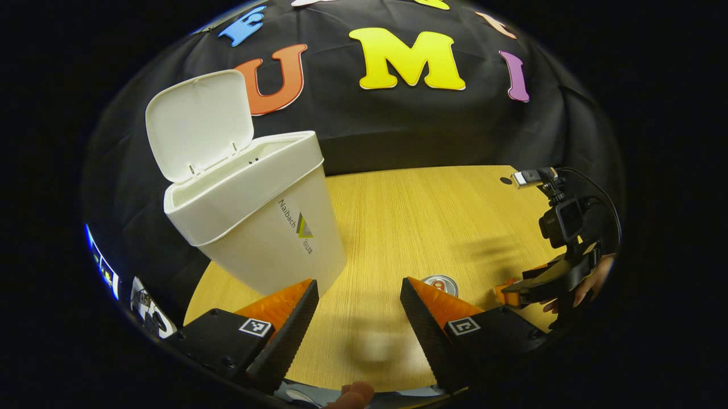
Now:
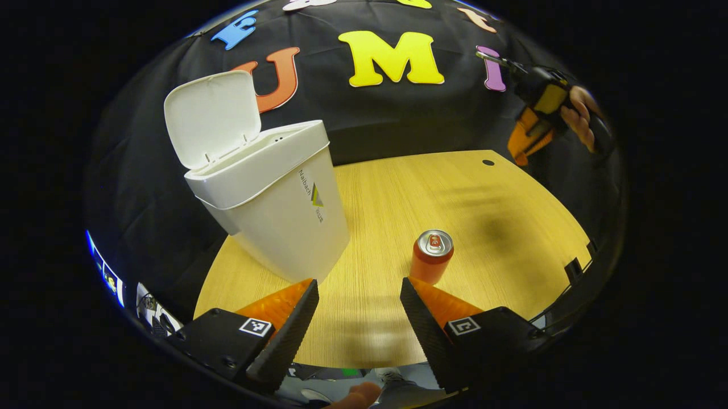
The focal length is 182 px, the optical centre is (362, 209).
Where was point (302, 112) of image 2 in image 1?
[307, 115]
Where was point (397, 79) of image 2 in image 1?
[413, 83]
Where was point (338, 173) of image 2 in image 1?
[343, 184]
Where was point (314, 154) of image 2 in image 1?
[299, 180]
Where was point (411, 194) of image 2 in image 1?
[419, 214]
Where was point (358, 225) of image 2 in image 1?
[357, 247]
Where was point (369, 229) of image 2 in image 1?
[368, 253]
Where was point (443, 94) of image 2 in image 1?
[462, 102]
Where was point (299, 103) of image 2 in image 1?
[304, 105]
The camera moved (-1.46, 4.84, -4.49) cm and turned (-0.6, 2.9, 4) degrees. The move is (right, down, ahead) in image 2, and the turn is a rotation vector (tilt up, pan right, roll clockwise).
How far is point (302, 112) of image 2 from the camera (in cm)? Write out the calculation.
In image 1: (307, 115)
Lens distortion: too large to triangulate
Depth ~ 51.5 cm
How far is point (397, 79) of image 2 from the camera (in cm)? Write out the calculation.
In image 1: (413, 83)
Lens distortion: too large to triangulate
Depth ~ 45.6 cm
